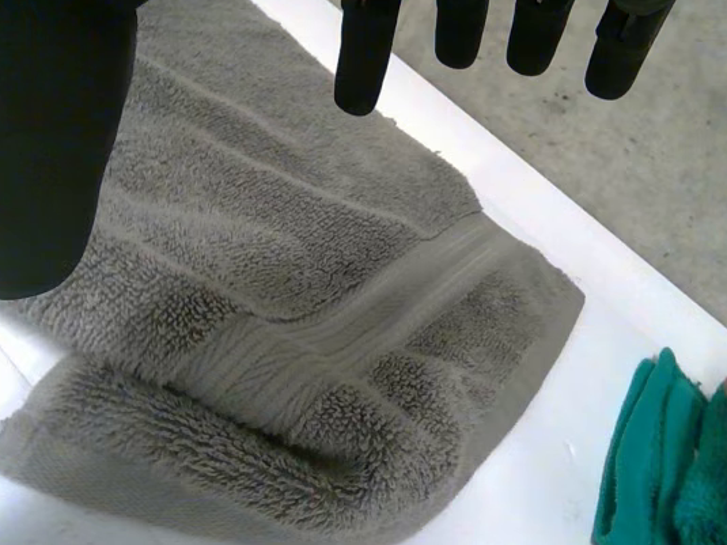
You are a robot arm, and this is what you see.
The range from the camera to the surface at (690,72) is 49 centimeters.
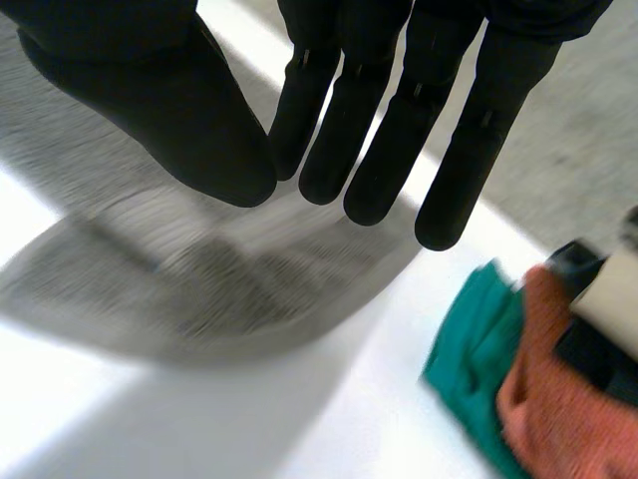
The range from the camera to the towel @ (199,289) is 21 centimeters.
